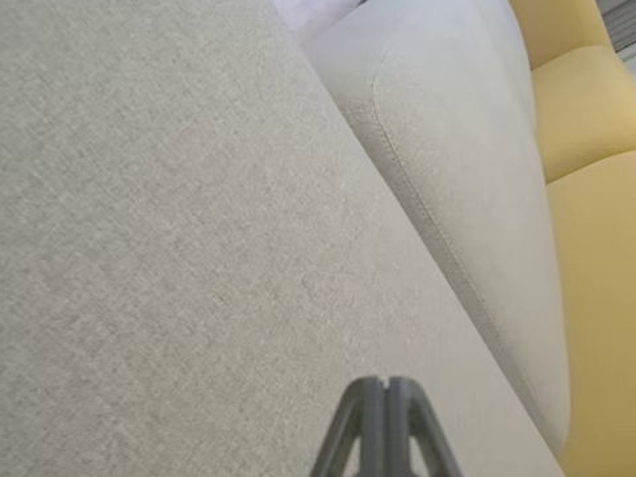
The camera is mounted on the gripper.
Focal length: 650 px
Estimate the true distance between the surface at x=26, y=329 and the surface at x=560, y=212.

1.431 meters

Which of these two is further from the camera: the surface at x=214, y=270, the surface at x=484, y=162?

the surface at x=484, y=162

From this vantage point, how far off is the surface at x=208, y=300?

0.232 meters

